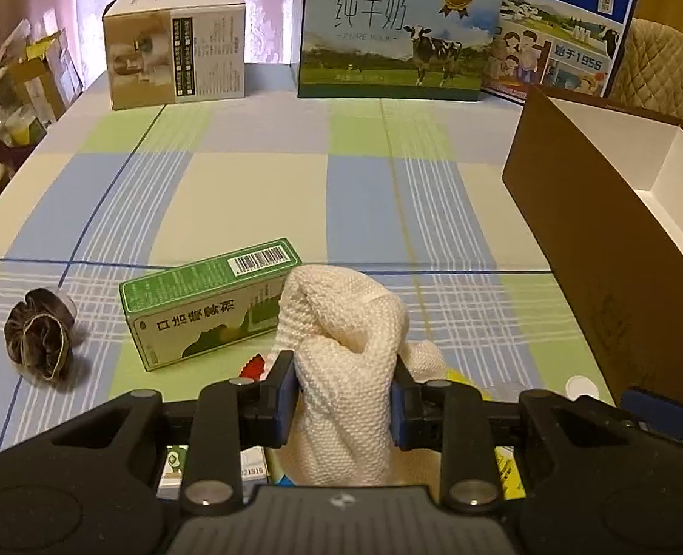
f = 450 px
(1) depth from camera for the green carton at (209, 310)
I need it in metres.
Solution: Approx. 0.264 metres.
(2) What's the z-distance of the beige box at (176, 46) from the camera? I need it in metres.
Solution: Approx. 0.474 metres.
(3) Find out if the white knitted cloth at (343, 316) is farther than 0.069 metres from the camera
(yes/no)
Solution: Yes.
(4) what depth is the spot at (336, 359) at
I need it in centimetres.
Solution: Approx. 13.1 centimetres.
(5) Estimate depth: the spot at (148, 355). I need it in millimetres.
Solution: Approx. 262 millimetres.
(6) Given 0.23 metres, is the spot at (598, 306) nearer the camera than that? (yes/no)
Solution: No.
